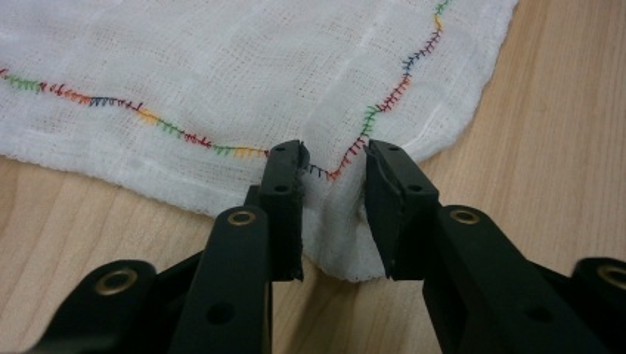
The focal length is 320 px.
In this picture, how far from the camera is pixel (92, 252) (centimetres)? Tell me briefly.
It's about 10.3 cm away.
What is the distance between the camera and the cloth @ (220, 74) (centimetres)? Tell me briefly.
11.4 cm.
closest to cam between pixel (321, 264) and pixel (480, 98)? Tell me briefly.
That would be pixel (321, 264).
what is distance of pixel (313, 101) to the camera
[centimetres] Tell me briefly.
Somewhere near 11.0 cm.
